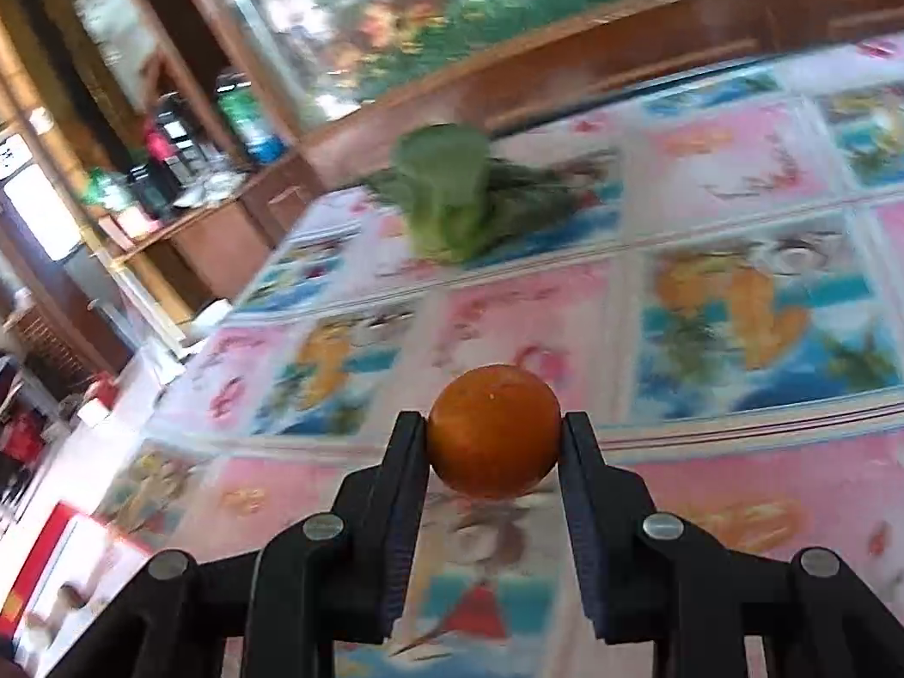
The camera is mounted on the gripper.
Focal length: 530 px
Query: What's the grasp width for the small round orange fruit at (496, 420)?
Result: about 1.1 inches
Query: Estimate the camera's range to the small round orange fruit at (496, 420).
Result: about 4.2 inches
